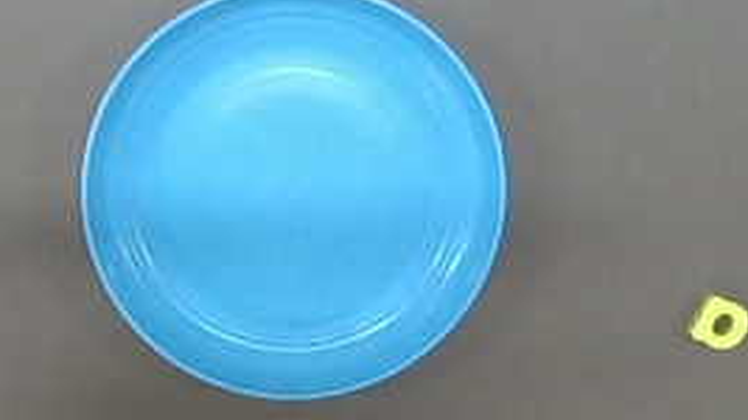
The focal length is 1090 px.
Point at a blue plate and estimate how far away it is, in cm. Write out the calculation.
Pixel: (292, 155)
Edge pixels: (147, 43), (442, 338)
Size in the image = sqrt((442 - 147)**2 + (338 - 43)**2) = 417 px
Real size ~ 19.5 cm
Depth = focal length * real size / size in the image = 1090 * 19.5 / 417 = 51.0 cm
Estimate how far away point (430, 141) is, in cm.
51.3
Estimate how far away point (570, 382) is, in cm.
54.7
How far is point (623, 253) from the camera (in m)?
0.531
